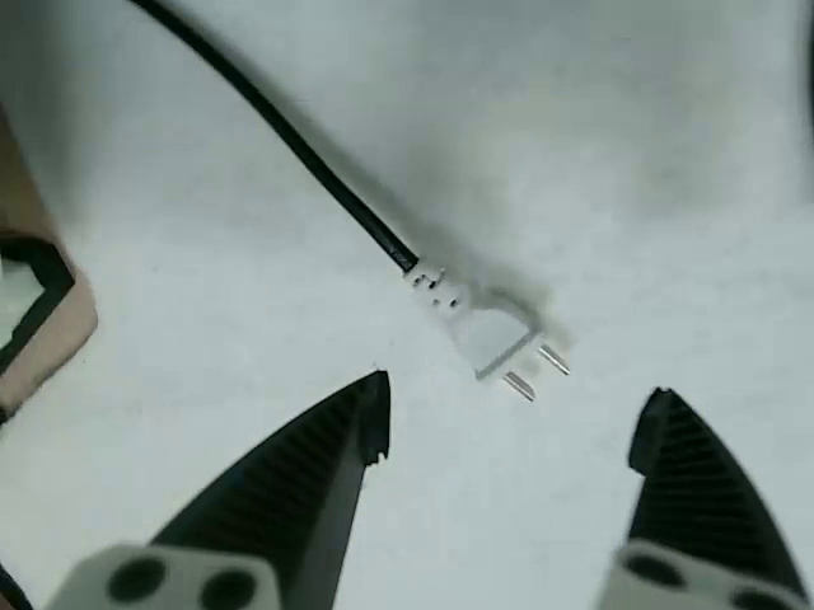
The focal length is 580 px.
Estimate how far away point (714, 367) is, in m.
0.178
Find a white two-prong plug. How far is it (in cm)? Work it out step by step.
Location: (490, 329)
Edges: (457, 344), (512, 304)
Size in the image = sqrt((512 - 457)**2 + (344 - 304)**2) = 68 px
Physical size ~ 2.0 cm
Depth = focal length * physical size / size in the image = 580 * 2.0 / 68 = 17.1 cm
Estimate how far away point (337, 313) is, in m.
0.166
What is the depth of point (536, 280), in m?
0.163
